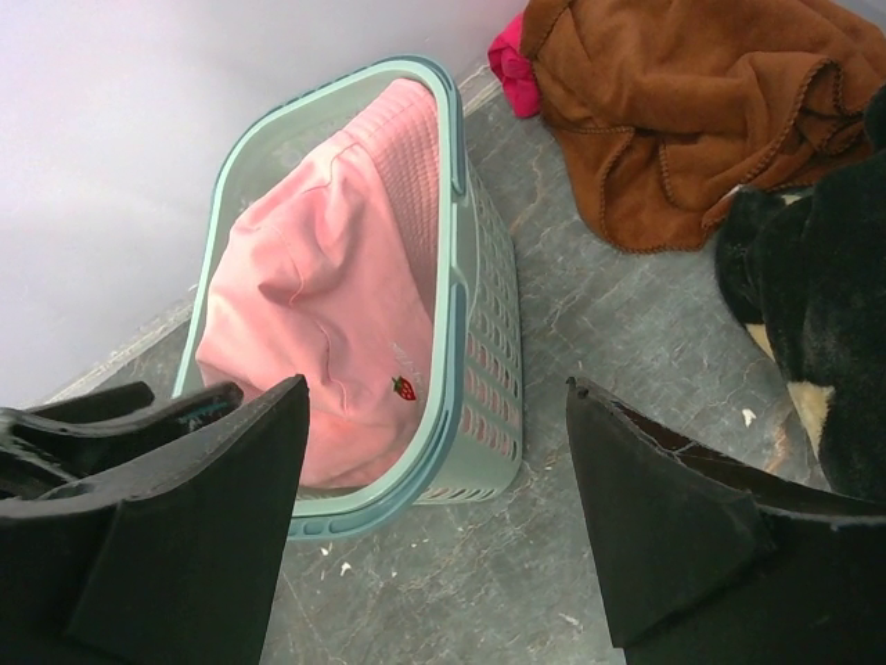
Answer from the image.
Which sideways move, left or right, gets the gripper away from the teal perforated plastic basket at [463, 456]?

left

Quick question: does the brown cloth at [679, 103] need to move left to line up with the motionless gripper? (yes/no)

yes

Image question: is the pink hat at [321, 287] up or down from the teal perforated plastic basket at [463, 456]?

up

